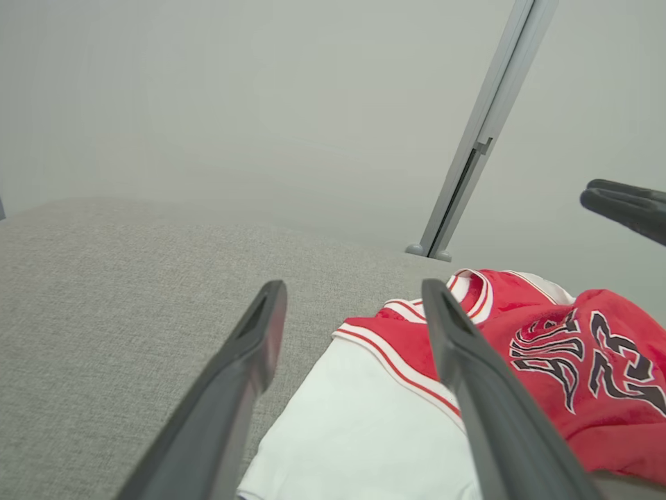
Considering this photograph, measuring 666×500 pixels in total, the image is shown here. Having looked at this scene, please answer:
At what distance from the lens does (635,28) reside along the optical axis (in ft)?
1.835

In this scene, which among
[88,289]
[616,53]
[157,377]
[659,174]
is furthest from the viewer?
[659,174]

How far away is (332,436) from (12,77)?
2.916 ft

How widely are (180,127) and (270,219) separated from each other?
0.827 ft

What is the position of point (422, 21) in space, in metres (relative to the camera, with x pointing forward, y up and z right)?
(0.592, 0.395, 0.154)

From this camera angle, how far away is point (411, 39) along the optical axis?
606 mm

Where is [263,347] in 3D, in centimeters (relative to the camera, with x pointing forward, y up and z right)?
(8.2, -2.3, -1.6)

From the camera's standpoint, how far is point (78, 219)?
371mm

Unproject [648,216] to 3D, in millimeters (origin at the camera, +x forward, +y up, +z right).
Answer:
(148, 16, 149)

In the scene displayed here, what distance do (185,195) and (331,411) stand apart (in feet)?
2.253

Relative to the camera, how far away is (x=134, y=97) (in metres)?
0.686

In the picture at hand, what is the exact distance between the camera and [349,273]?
36.8 centimetres

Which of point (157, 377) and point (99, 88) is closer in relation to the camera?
point (157, 377)

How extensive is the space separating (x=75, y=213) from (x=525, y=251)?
84.0 cm

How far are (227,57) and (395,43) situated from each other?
11.92 inches

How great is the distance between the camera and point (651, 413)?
8.65 inches

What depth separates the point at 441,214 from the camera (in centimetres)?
76.4

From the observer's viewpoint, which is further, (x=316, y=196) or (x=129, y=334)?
(x=316, y=196)

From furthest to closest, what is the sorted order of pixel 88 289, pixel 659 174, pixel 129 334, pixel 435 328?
pixel 659 174
pixel 88 289
pixel 129 334
pixel 435 328

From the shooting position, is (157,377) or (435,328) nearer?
(435,328)

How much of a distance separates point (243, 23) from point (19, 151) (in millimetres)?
550

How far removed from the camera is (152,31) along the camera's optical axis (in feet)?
2.065

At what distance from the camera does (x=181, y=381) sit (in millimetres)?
214
